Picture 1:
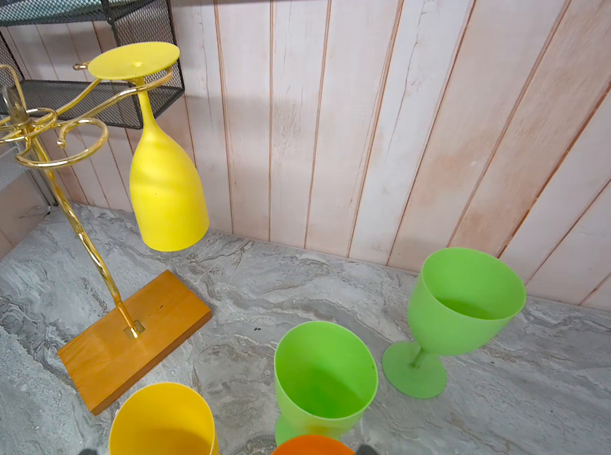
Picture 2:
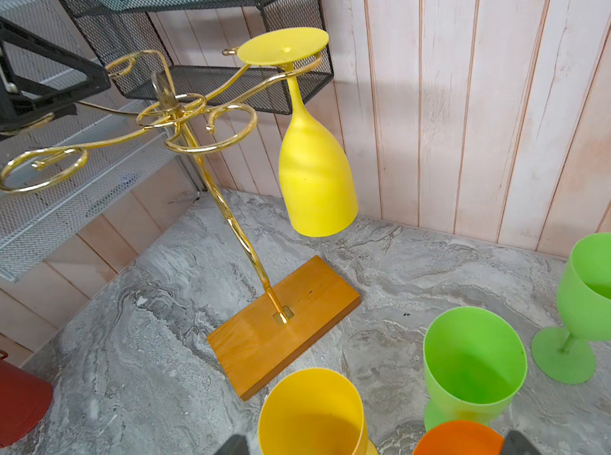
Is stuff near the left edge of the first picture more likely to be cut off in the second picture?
no
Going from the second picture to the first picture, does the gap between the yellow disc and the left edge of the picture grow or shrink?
shrink
